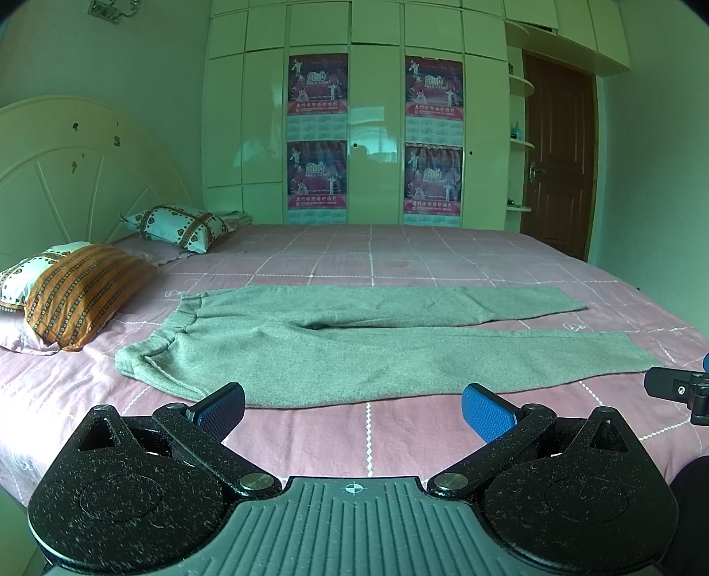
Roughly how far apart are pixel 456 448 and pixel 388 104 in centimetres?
198.3

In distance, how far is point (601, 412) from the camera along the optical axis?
7.3 cm

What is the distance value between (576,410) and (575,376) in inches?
2.95

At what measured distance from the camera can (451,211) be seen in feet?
6.497

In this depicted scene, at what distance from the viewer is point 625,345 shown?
0.416 metres

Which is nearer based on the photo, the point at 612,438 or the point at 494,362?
the point at 612,438

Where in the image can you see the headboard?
[67,169]

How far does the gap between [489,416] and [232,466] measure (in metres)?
0.083

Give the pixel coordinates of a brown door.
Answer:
(559,151)

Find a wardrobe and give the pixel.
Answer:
(377, 111)

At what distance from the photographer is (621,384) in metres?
0.326

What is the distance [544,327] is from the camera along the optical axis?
49.6 cm

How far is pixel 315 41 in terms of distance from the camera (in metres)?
1.572

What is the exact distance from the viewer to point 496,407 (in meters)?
0.098

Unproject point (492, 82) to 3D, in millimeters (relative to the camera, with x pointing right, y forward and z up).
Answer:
(835, 1561, 1299)

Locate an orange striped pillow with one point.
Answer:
(84, 293)

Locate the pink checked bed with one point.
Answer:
(368, 443)

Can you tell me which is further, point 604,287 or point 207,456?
point 604,287

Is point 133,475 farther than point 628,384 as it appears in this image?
No

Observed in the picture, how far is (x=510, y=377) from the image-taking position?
0.368m

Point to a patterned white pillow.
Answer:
[177, 226]

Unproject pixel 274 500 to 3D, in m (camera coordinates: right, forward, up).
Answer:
(-0.016, 0.055, -0.040)

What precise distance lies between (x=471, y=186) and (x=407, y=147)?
1.504 feet
